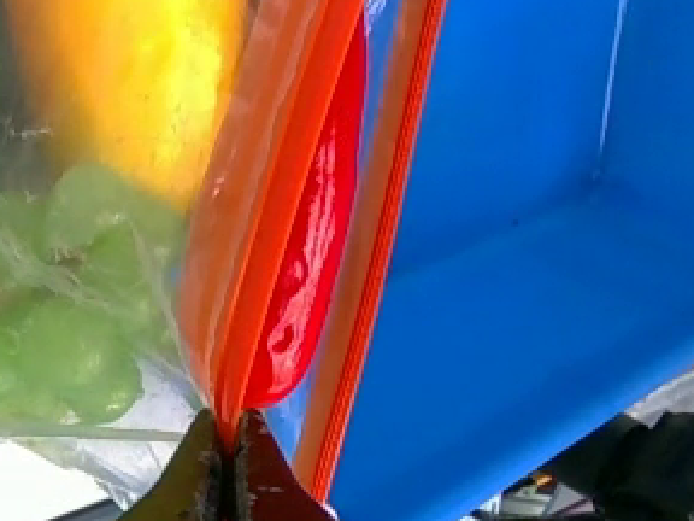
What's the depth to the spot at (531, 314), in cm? Its depth is about 49.4cm.
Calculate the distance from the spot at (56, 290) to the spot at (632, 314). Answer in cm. Roughly 38.6cm.
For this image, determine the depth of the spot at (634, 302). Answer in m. Maybe 0.513m.
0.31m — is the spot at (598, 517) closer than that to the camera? no
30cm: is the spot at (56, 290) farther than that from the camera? no
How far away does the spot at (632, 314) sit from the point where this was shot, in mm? Approximately 502mm.
